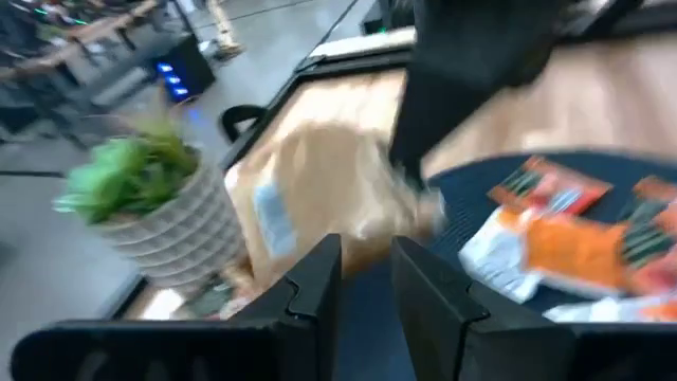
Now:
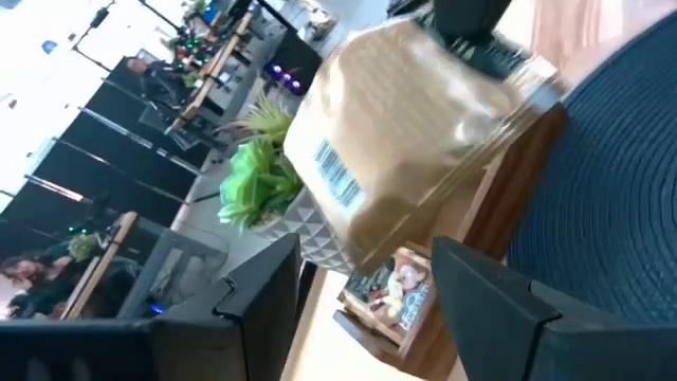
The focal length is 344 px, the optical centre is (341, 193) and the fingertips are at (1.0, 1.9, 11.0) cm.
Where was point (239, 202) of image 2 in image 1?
[93, 195]
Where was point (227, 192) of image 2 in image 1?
[81, 180]
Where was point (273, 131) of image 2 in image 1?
[156, 139]
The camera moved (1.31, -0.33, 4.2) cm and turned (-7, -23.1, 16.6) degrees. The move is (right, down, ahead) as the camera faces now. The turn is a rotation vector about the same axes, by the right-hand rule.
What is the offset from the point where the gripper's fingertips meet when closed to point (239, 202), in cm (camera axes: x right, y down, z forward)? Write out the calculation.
In image 1: (93, 195)
Lens distortion: small, but the parallax is too slight for a reliable depth
Estimated depth ≈ 32.7 cm
Right of the camera = (x - centre x) · depth / focal length = (239 - 341) · 32.7 / 344 = -9.7 cm
Down from the camera = (y - centre y) · depth / focal length = (202 - 193) · 32.7 / 344 = 0.9 cm
Offset = (right, down, depth) - fingertips = (-9.7, 0.9, 32.7) - (1.0, 1.9, 11.0) = (-10.7, -1.0, 21.7) cm
If I closed now, would that point be between the fingertips? no
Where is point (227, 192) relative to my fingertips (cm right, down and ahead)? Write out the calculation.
In image 1: (81, 180)
Lens distortion: small, but the parallax is too slight for a reliable depth
Estimated depth ≈ 34.4 cm
Right of the camera = (x - centre x) · depth / focal length = (227 - 341) · 34.4 / 344 = -11.4 cm
Down from the camera = (y - centre y) · depth / focal length = (192 - 193) · 34.4 / 344 = -0.1 cm
Offset = (right, down, depth) - fingertips = (-11.4, -0.1, 34.4) - (1.0, 1.9, 11.0) = (-12.4, -2.0, 23.4) cm
If I closed now, would that point be between the fingertips? no
